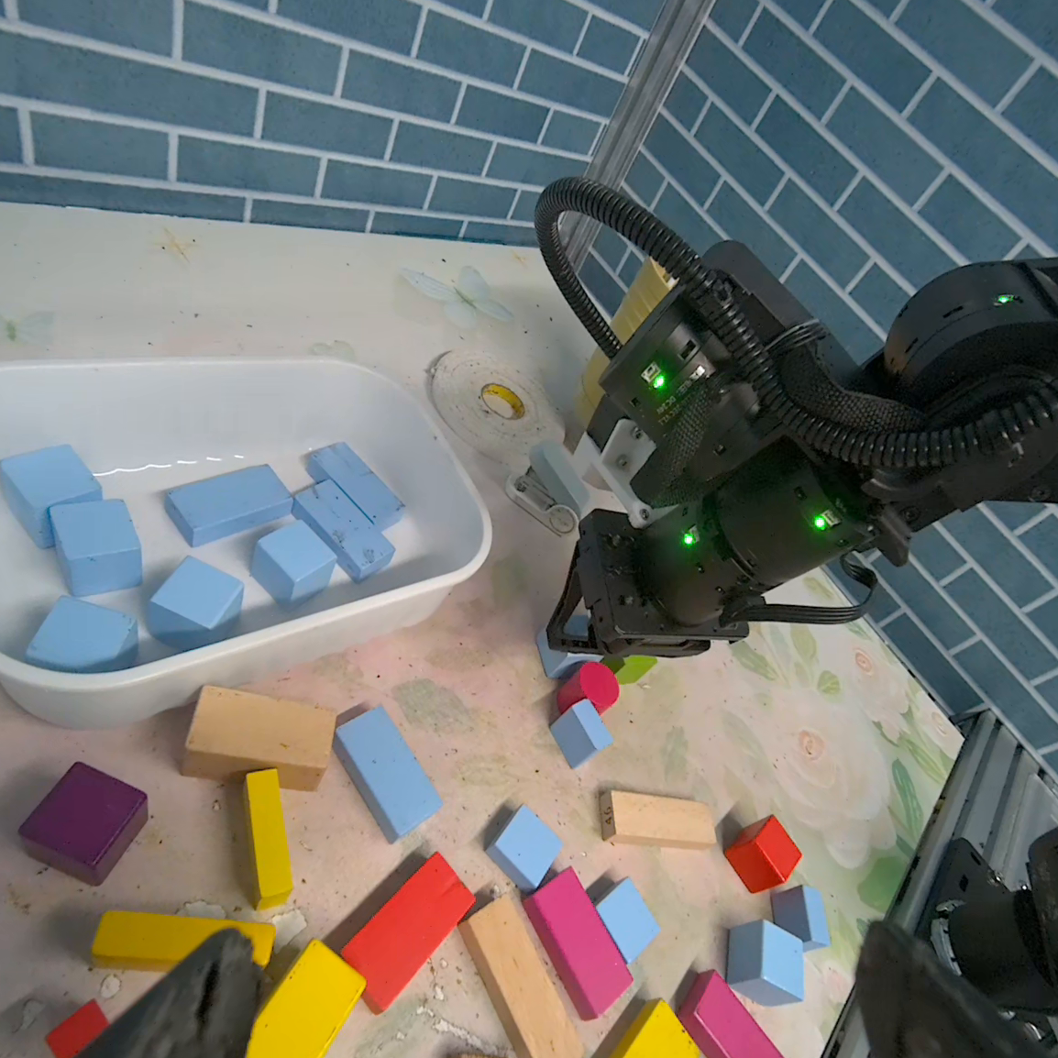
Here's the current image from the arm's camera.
What's the biggest dimension of the blue brick near (399, 793)? Tell me briefly. -> Around 6.0 cm, longest side.
Which is at a greater distance from the camera, the white tub or the blue cube near (44, 477)? Tell me briefly. -> That's the white tub.
